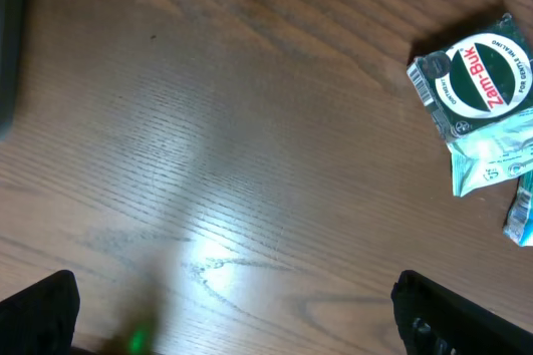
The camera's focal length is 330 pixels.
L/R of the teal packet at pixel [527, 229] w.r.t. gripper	right
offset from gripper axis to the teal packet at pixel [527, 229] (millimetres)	right 243, down 84
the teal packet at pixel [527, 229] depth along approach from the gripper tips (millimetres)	148
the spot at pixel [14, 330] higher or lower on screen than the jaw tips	lower
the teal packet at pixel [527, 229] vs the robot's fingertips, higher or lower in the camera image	higher
